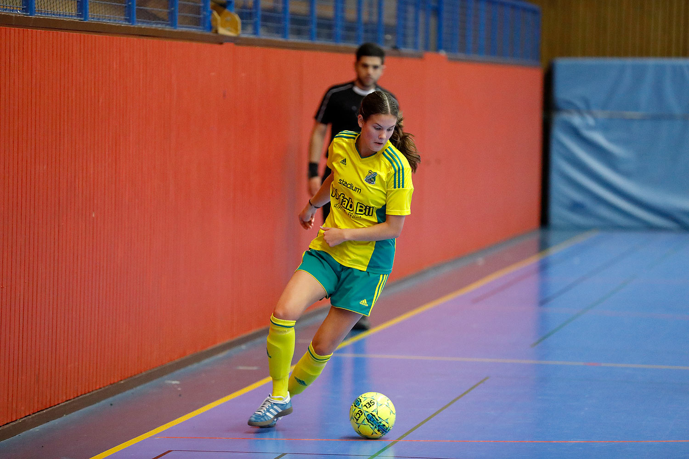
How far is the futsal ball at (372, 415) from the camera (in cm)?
933.6
